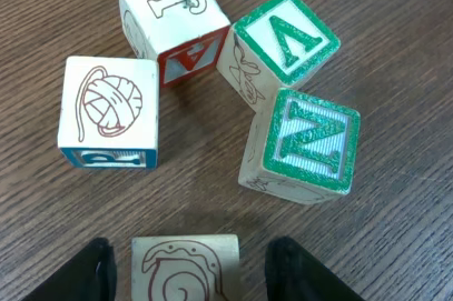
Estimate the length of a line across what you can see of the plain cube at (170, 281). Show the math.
Real size ≈ 2.9 cm
Edges: (131, 281), (239, 281)
Apparent size = 239 - 131 = 108 px
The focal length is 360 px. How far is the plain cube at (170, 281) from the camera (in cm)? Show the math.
Depth = focal length × real size / apparent size = 360 × 2.9 / 108 = 9.7 cm
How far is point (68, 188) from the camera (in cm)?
13.0
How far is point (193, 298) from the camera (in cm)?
9.6
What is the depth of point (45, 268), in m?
0.121
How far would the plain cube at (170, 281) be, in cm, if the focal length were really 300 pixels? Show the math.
Depth = focal length × real size / apparent size = 300 × 2.9 / 108 = 8.1 cm
